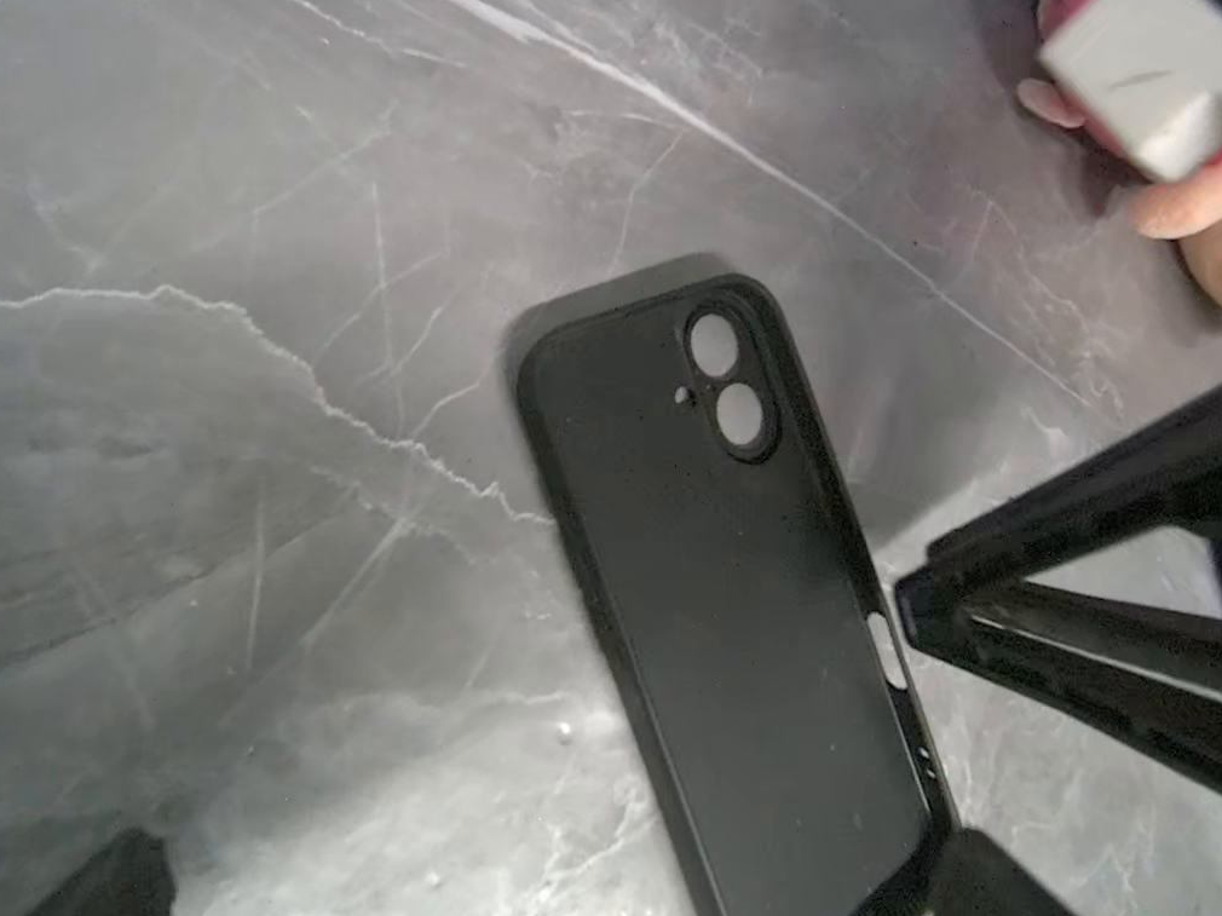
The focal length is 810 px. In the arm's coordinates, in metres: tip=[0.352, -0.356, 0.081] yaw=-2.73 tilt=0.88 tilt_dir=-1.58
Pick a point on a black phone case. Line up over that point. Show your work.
Black phone case: at (727, 638)
Going straight down, the gripper lands at: (393, 819)
Gap right in the image ~ 0.078 m
Gap up in the image ~ 0.033 m
Image right, in the arm's axes = (cos(yaw), sin(yaw)) = (cos(-2.73), sin(-2.73)) = (-0.916, -0.400)
Image up, in the arm's axes = (-sin(yaw), cos(yaw)) = (0.400, -0.916)
Move = gap right * image right + gap up * image up = 0.078 * (-0.916, -0.400) + 0.033 * (0.400, -0.916) = (-0.058, -0.061) m
Target = tip + move = (0.352, -0.356) + (-0.058, -0.061) = (0.294, -0.417) m
Length of the move = sqrt((-0.058)**2 + (-0.061)**2) = 0.084 m
Lined up before moving (within 0.02 m)? 0.084 >= 0.02, so no
